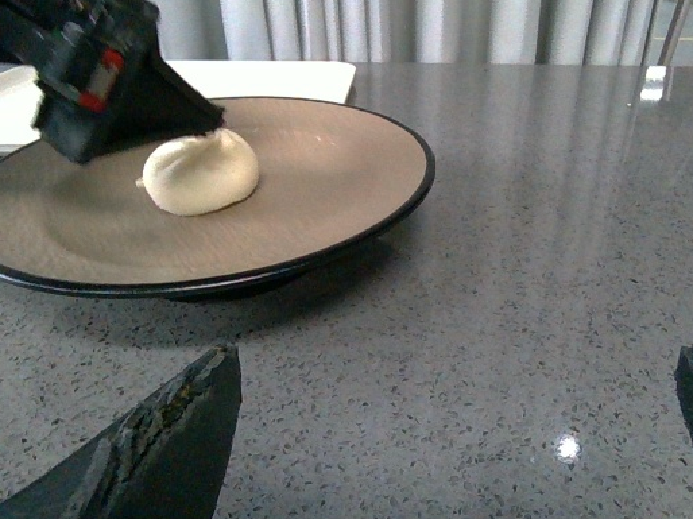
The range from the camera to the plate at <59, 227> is 25.2 centimeters.
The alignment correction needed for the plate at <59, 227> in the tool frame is 17.1 centimeters left and 5.1 centimeters down.
